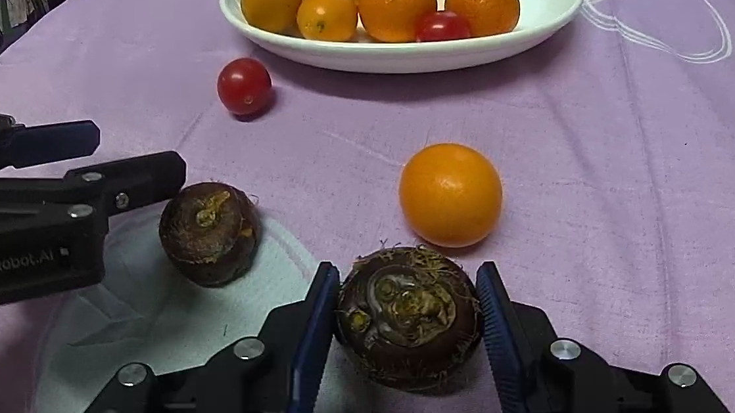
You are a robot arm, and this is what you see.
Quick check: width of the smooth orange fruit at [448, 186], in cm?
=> 3.6 cm
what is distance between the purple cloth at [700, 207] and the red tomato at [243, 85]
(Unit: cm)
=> 23.1 cm
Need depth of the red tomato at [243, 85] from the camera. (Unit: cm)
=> 18.8 cm
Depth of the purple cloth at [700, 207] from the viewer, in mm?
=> 156 mm
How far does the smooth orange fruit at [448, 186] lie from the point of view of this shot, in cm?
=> 13.4 cm
